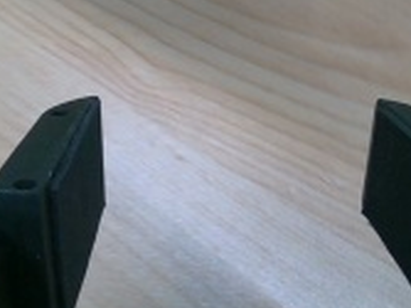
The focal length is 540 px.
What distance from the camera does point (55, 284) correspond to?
73 millimetres

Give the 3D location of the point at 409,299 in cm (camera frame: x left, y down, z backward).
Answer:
(-5.0, 3.6, -13.6)

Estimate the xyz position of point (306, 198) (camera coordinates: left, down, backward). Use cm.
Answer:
(-2.8, 1.2, -14.9)

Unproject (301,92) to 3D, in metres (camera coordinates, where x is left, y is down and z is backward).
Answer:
(-0.031, -0.020, -0.171)

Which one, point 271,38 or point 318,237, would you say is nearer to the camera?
point 318,237

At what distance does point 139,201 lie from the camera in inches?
5.64

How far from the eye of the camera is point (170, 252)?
0.446 ft

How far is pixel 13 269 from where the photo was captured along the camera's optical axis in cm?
7.1

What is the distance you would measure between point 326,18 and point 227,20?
0.120ft

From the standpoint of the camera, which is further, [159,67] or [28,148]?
[159,67]

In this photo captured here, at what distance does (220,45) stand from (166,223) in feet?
0.225

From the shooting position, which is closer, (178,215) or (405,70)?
(178,215)

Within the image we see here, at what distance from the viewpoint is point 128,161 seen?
150 mm

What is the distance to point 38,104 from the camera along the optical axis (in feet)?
0.517

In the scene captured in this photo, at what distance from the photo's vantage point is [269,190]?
0.149 meters

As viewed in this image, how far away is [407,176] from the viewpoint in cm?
9.0

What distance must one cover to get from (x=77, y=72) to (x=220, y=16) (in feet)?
0.182

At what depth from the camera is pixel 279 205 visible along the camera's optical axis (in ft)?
0.482

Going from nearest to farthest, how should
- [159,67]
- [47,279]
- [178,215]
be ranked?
1. [47,279]
2. [178,215]
3. [159,67]

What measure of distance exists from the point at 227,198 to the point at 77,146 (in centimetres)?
7.1

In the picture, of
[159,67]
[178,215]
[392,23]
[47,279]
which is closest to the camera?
[47,279]

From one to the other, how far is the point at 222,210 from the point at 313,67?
2.50 inches

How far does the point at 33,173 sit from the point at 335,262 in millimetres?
91
